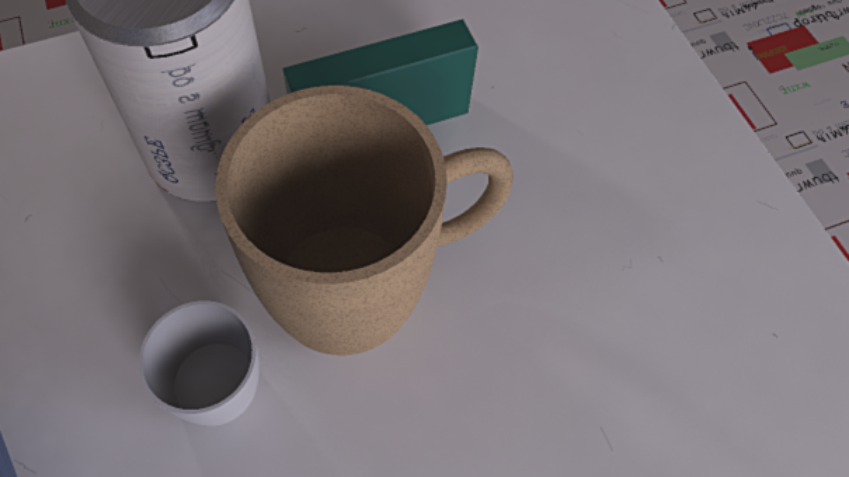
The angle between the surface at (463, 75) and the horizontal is 90°.
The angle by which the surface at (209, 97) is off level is 90°.
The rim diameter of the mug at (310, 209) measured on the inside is 0.07 m.
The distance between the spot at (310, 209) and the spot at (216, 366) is 0.08 m.
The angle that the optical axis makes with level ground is 63°.
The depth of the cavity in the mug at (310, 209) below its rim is 0.09 m.
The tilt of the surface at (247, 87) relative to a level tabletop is 90°.
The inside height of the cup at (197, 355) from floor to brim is 0.04 m.
